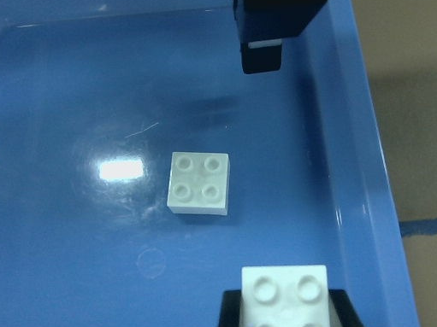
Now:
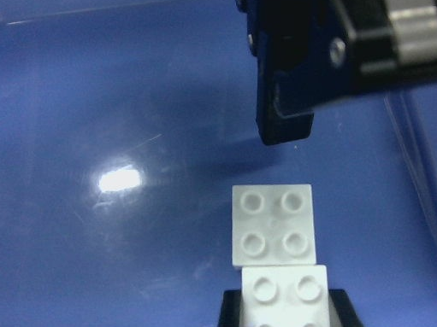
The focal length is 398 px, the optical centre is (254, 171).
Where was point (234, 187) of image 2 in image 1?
[173, 153]
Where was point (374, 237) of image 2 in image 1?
[276, 195]
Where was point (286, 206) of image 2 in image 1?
[207, 167]
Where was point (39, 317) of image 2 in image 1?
[31, 241]
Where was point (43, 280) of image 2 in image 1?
[35, 216]
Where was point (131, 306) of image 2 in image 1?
[97, 236]
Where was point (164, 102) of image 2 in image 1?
[130, 92]
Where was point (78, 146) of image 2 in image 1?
[65, 122]
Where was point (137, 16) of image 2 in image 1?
[114, 25]
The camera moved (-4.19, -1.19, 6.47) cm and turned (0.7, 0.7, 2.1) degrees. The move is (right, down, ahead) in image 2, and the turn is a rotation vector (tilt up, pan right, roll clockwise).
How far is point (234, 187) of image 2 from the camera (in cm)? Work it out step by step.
Match in image 1: (173, 153)
Lens distortion: small
With the camera's turn undone = (173, 153) rotated by (-0.7, -0.7, -2.1) degrees = (167, 161)
Disparity in x = 167 - 234 = -67 px
Pixels from centre = 167 - 254 = -87 px
Depth = (focal length · move right - pixels from centre · move ahead) / disparity = (398 · (-4.19) - (-87) · 6.47) / (-67) = (-1667.62 - (-562.89)) / (-67) = -1104.73 / (-67) = 16.5 cm
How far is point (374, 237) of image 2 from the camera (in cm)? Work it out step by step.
Match in image 1: (276, 195)
Lens distortion: small
With the camera's turn undone = (276, 195) rotated by (-0.7, -0.7, -2.1) degrees = (272, 199)
Disparity in x = 272 - 374 = -102 px
Pixels from centre = 272 - 254 = 18 px
Depth = (focal length · move right - pixels from centre · move ahead) / disparity = (398 · (-4.19) - 18 · 6.47) / (-102) = (-1667.62 - 116.46) / (-102) = -1784.08 / (-102) = 17.5 cm
